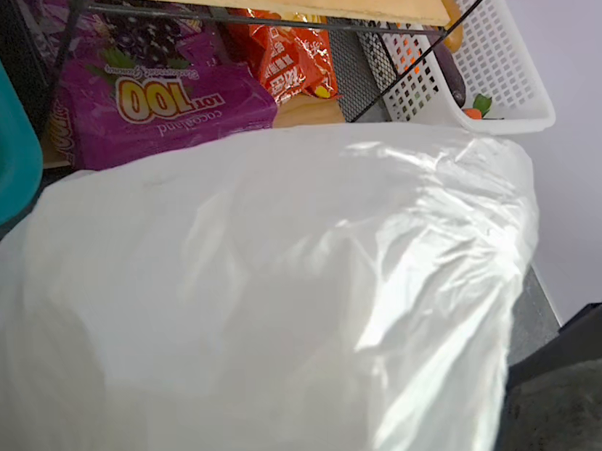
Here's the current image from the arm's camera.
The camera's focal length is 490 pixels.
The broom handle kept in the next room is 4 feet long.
Operator: camera distance: the purple snack pack at column 155, row 107 less than the surface at column 354, row 100? Reply YES or NO.
Robot: YES
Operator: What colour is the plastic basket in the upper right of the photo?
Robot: The plastic basket is white.
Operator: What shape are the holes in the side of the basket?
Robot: The holes in the basket are small and roughly square.
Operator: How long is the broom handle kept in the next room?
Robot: 4 feet
Operator: Check which of the surface at column 367, row 51 and the surface at column 32, row 162 is farther from the camera.
Robot: the surface at column 367, row 51
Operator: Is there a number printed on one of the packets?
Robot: Yes, one of the packets has the number 100 printed on it.
